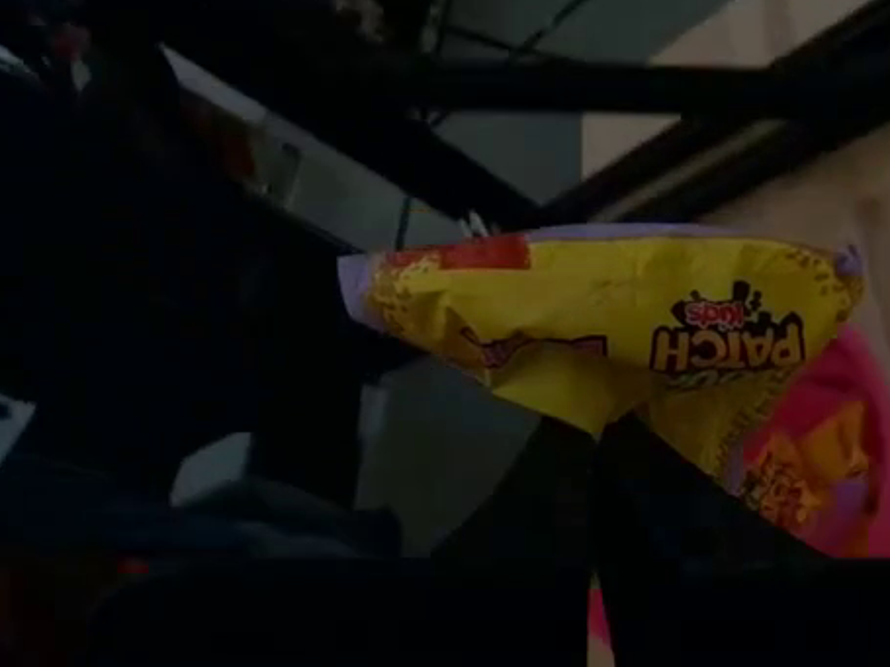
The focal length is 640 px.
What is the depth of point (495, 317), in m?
0.10
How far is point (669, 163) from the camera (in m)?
0.46
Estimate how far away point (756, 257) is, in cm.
9.3
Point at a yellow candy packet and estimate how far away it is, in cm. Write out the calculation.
Location: (609, 321)
Opposite edges: (341, 281), (799, 368)
Apparent size = sqrt((799 - 341)**2 + (368 - 281)**2) = 466 px
Actual size ~ 7.3 cm
Depth = focal length * actual size / apparent size = 640 * 7.3 / 466 = 10.0 cm
